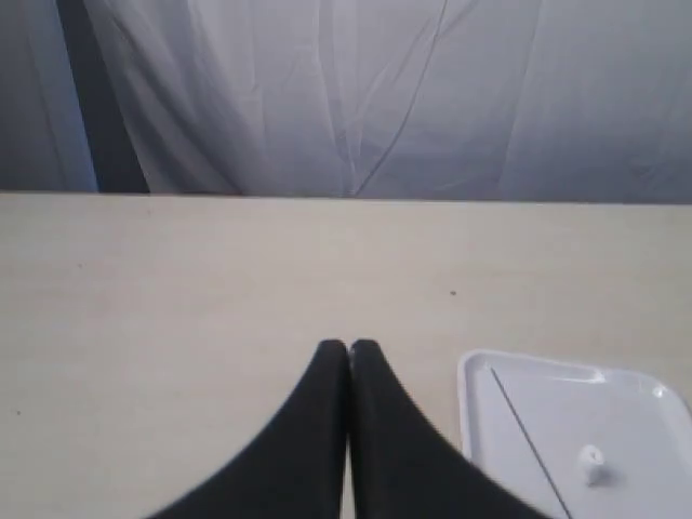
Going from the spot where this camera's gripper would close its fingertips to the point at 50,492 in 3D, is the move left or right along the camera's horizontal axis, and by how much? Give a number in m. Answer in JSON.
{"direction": "left", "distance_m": 0.209}

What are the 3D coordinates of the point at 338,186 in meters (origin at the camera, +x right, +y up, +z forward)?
(-0.009, 0.080, 0.871)

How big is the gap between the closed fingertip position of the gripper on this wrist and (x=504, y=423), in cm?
36.9

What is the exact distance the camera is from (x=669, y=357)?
1.699 ft

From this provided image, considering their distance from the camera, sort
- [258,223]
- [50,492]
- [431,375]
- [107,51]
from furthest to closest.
[107,51] → [258,223] → [431,375] → [50,492]

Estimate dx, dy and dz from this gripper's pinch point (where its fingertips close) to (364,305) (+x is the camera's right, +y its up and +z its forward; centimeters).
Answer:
(2.0, -4.2, 43.8)

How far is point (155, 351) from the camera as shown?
19.34 inches

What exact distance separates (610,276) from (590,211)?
152 mm

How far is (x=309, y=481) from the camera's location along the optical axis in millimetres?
65

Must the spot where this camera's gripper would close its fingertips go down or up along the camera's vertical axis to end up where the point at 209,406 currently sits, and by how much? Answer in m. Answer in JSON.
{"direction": "down", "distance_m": 0.110}

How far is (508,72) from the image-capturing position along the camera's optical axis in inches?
30.25

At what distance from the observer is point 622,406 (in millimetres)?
465

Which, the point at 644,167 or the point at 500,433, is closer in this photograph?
the point at 500,433

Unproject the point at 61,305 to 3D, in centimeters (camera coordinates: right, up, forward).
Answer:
(-28.2, -7.0, 53.6)

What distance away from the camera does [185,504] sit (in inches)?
2.34

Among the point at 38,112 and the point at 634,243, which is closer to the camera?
the point at 634,243

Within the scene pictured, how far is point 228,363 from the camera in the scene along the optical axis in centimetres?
48.4

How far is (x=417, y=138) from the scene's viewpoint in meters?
0.824

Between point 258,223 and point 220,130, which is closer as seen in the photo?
point 258,223

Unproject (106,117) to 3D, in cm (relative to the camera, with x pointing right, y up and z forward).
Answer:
(-39.4, 19.6, 88.9)

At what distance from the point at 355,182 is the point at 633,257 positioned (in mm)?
411

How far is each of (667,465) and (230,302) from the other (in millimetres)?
408

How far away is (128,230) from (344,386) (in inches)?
24.25

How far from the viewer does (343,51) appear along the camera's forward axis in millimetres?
754

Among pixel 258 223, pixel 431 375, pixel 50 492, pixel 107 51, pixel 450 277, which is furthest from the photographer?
pixel 107 51

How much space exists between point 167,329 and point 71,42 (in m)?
0.548

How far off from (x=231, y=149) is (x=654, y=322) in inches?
24.61
